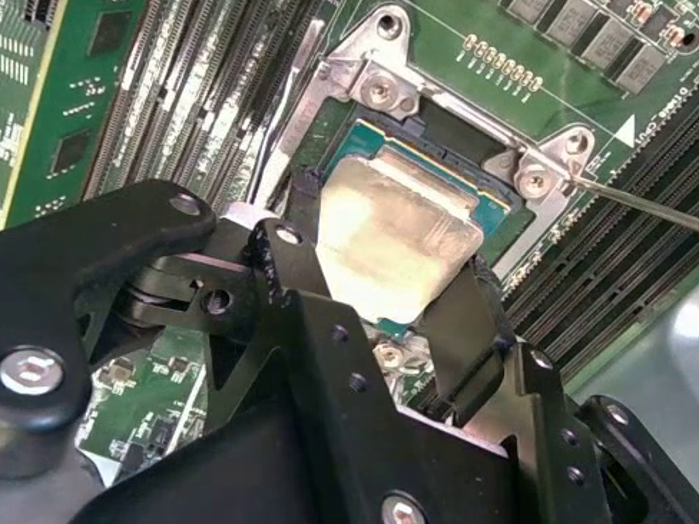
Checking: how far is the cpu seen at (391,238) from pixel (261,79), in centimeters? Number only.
5.0
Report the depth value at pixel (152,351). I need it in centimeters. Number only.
18.8
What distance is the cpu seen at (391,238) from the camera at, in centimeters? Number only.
14.6
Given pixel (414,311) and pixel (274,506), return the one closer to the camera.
pixel (274,506)
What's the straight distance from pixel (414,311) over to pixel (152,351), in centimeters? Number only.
9.0
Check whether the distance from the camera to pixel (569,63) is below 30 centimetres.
yep
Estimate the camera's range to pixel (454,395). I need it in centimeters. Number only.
12.9
